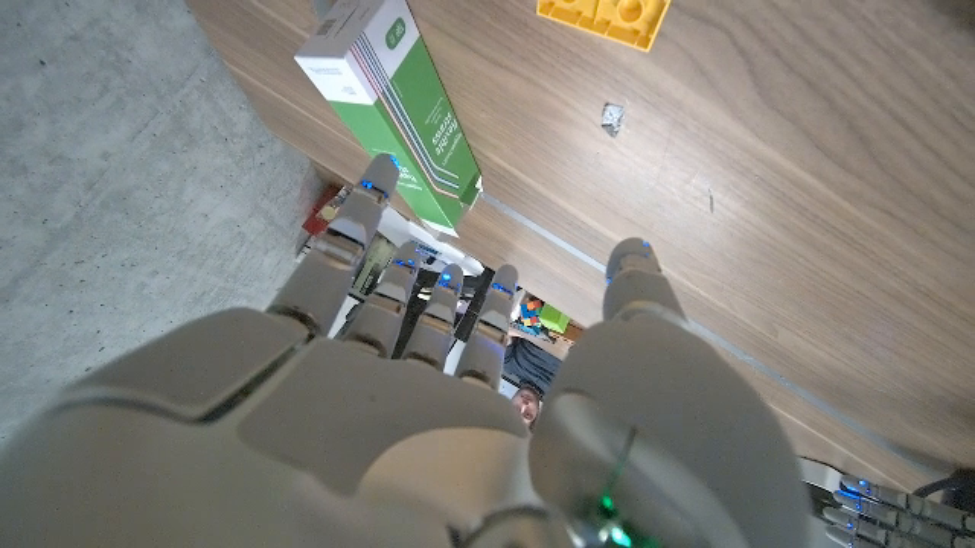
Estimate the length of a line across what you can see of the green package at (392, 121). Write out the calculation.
Physical span ≈ 8.9 cm
Opposite edges: (362, 145), (441, 83)
Apparent span = sqrt((441 - 362)^2 + (145 - 83)^2) = 100 px
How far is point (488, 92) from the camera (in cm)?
29.4
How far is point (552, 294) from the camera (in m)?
0.650
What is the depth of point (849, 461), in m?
0.634
